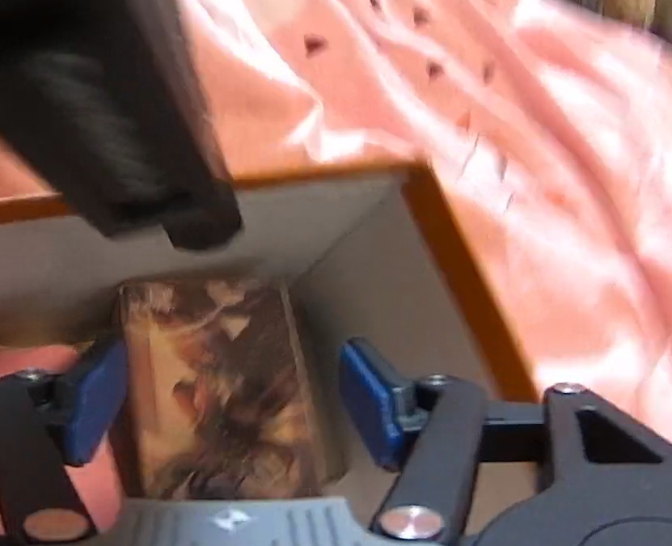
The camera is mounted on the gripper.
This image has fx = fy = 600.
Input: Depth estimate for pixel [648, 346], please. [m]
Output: Looks like 0.363 m.
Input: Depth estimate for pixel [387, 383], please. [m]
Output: Looks like 0.097 m.
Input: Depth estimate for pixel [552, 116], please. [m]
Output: Looks like 0.402 m.
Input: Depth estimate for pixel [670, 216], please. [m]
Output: Looks like 0.396 m.
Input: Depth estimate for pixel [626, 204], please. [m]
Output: Looks like 0.390 m.
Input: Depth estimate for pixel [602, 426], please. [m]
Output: Looks like 0.081 m.
